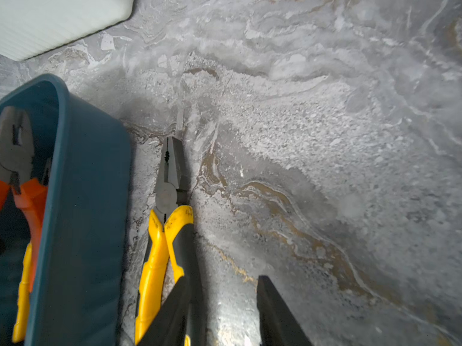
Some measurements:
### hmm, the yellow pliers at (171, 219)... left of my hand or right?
left

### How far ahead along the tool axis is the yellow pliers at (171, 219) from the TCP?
approx. 1.8 in

